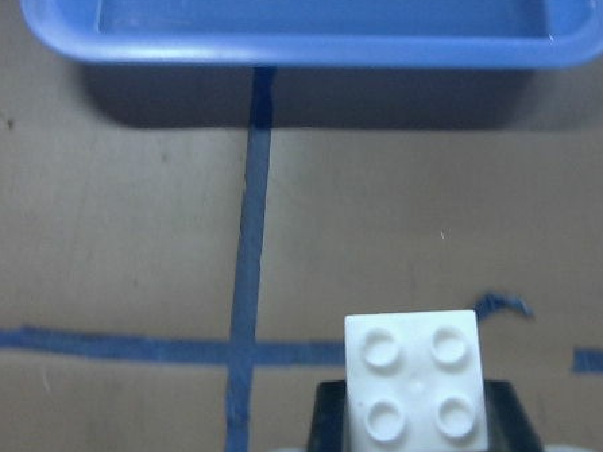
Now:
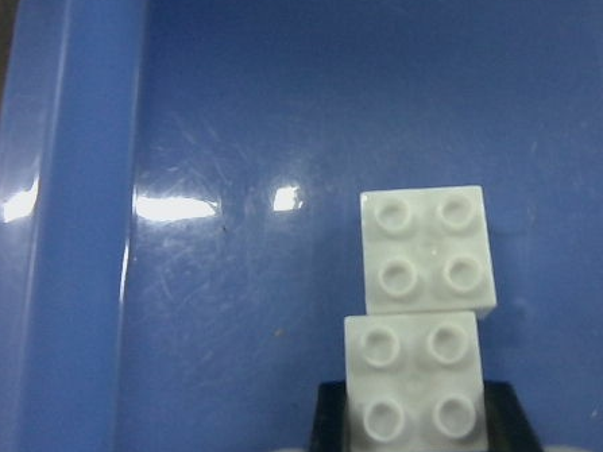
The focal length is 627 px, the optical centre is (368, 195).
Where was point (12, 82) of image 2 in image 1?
out of view
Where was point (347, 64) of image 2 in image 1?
out of view
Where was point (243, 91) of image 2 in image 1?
out of view
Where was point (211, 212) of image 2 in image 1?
out of view
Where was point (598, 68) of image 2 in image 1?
out of view
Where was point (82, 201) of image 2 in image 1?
out of view
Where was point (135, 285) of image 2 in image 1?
out of view
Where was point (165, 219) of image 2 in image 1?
out of view
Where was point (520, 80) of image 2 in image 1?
out of view
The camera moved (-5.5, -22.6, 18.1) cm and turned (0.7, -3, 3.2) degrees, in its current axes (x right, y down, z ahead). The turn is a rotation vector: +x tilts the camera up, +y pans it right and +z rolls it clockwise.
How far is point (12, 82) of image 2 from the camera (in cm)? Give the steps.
Match in image 1: out of view, so can't triangulate
Estimated depth ≈ 17.1 cm
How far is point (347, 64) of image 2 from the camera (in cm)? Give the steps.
Match in image 1: out of view, so can't triangulate
Estimated depth ≈ 20.2 cm
